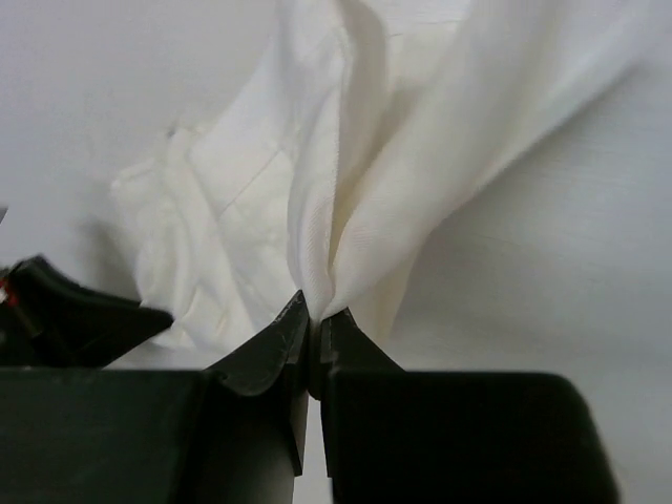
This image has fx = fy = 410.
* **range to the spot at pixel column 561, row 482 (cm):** 3
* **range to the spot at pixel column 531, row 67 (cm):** 21
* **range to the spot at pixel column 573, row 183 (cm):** 24
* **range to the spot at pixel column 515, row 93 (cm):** 21
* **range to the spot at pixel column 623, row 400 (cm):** 25
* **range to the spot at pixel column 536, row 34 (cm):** 21
